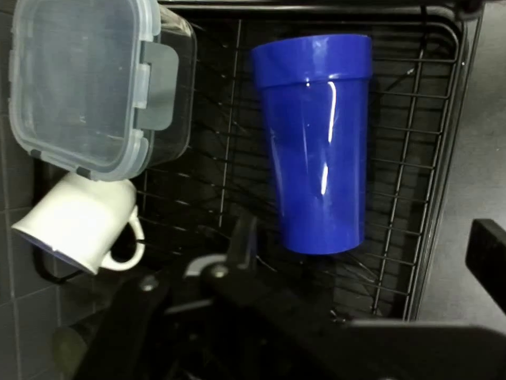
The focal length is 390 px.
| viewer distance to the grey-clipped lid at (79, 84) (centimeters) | 31 |
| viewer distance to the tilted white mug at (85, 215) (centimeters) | 38 |
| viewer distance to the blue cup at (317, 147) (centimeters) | 27 |
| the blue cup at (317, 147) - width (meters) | 0.07 |
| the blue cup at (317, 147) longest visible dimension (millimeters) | 152 |
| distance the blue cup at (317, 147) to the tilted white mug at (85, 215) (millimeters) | 253 |
